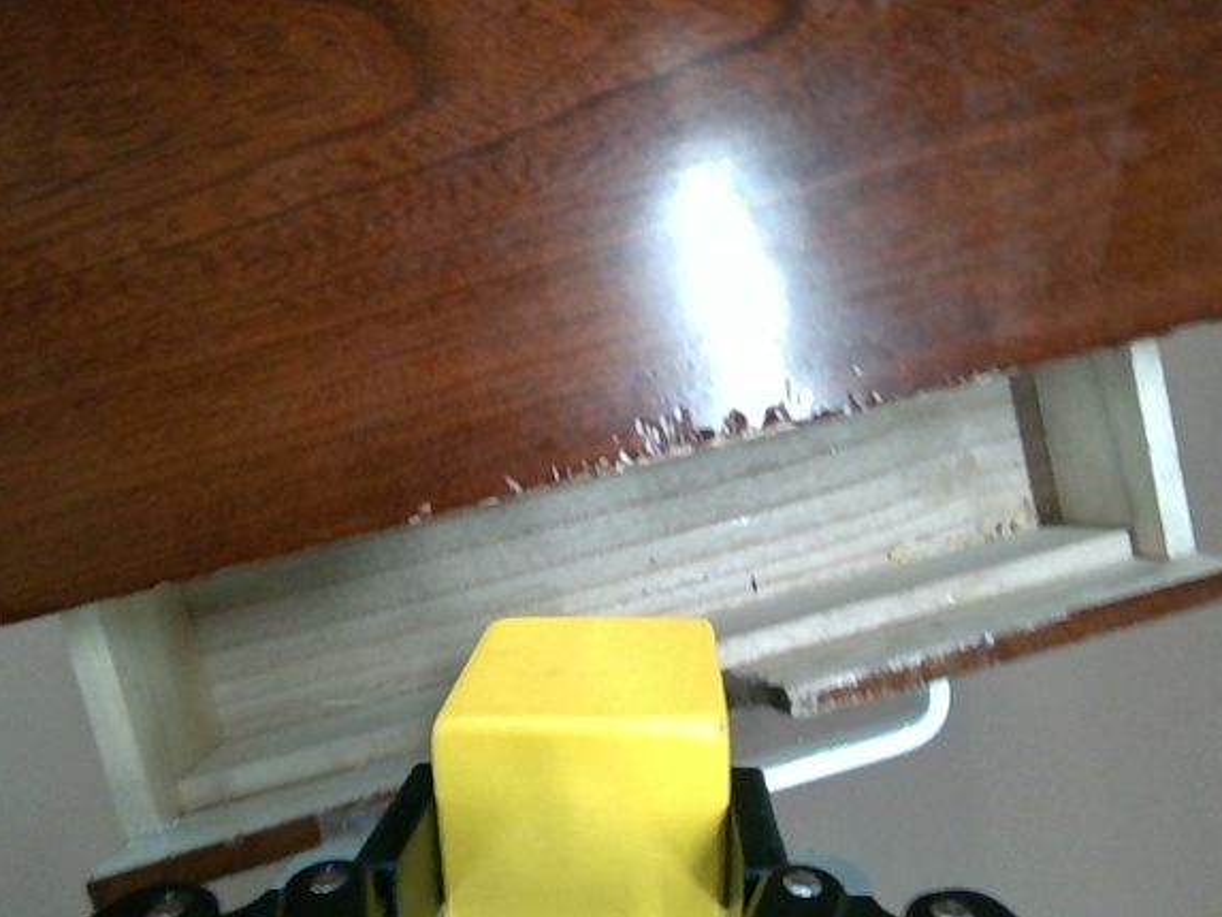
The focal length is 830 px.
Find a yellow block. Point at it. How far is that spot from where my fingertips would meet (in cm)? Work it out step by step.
Where the fingertips would meet: pixel (592, 813), depth ≈ 16.4 cm
Yellow block: pixel (583, 760), depth ≈ 13.5 cm
Ahead = object depth - fingertip depth = 13.5 - 16.4 = -2.9 cm
Right of the fingertips ≈ 0.0 cm
Down from the fingertips ≈ -1.9 cm
Straight-line distance = √(ahead² + right² + down²) = √((-2.9)² + 0.0² + (-1.9)²) = 3.5 cm
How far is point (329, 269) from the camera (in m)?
0.19
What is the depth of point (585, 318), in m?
0.20
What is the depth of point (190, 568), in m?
0.19
